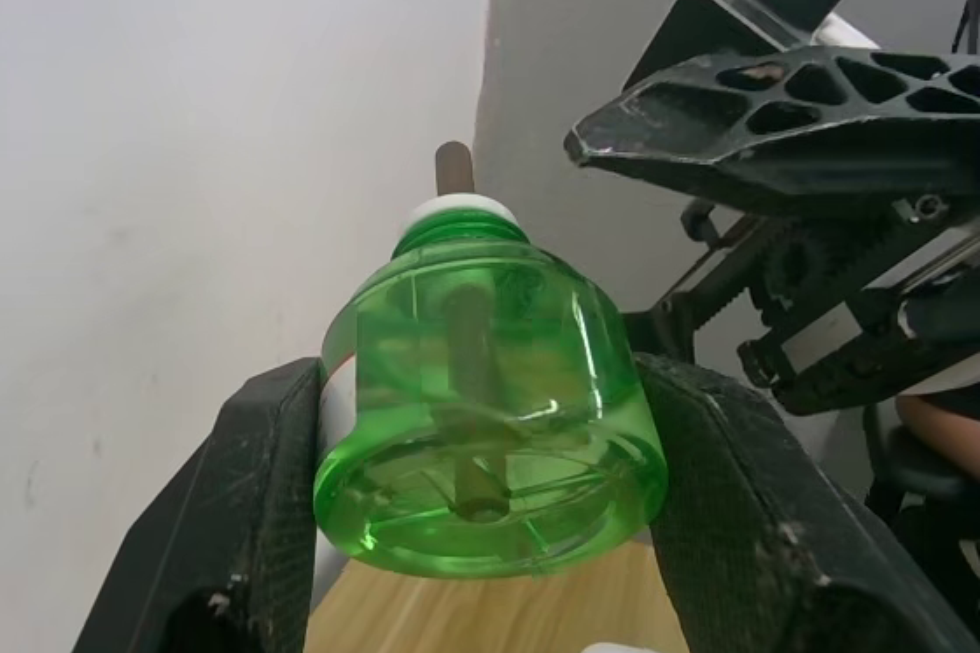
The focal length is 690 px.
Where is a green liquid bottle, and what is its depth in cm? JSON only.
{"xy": [482, 424], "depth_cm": 7.2}
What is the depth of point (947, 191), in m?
0.10
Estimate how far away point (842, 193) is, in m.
0.09
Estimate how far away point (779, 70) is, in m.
0.10
